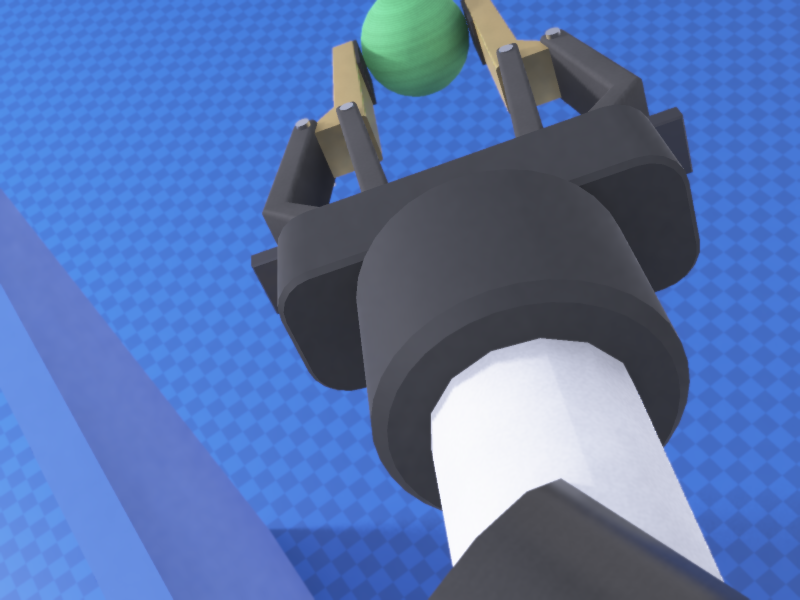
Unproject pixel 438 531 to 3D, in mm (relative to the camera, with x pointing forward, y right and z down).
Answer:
(1357, 53, 320)

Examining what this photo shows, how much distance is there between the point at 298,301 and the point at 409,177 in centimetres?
4.3

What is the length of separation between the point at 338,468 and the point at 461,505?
129.5cm

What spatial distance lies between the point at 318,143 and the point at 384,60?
0.055 meters

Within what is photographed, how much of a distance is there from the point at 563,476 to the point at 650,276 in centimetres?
9.5

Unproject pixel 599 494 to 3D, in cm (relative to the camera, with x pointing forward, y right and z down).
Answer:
(15.2, 3.1, 3.0)

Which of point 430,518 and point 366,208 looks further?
point 430,518

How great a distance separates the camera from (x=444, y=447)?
0.596 feet

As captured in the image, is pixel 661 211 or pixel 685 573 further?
pixel 661 211

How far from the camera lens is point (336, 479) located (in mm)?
1432

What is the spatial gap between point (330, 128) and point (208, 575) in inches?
10.06

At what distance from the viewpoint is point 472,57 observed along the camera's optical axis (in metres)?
1.889

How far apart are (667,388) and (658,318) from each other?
16 millimetres

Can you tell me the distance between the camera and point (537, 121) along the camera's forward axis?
0.263 meters

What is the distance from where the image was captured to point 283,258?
24.1cm

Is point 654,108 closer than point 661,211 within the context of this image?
No

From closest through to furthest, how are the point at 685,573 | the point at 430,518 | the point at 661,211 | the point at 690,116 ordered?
the point at 685,573 < the point at 661,211 < the point at 430,518 < the point at 690,116

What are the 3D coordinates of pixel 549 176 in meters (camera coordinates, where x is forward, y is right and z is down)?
(0.215, 0.033, -0.027)

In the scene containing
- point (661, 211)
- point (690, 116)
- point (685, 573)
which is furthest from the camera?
point (690, 116)

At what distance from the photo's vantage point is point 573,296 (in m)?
0.180

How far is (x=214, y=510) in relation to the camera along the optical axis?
2.430ft

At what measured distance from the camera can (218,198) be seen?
1.803 meters

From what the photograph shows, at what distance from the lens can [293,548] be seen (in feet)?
4.539
